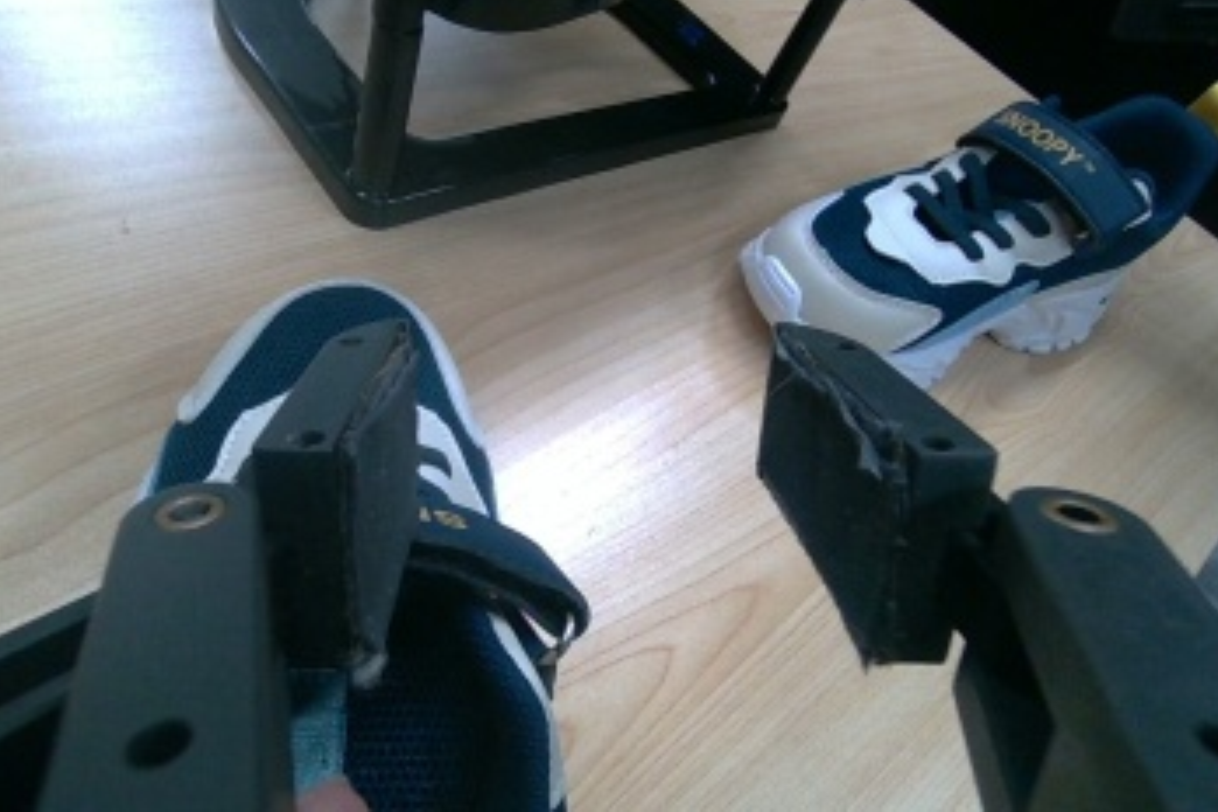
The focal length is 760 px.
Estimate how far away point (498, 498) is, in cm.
23.5
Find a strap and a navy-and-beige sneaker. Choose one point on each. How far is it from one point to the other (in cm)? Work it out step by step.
Strap: pixel (1034, 138), depth ≈ 31.4 cm
Navy-and-beige sneaker: pixel (978, 243), depth ≈ 29.4 cm
Offset across the image ≈ 5.9 cm
Depth offset = 31.4 - 29.4 = 2.0 cm
Straight-line distance = √(offset across the image² + depth offset²) = √(5.9² + 2.0²) = 6.2 cm
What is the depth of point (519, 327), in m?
0.278
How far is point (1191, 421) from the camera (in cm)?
37.5
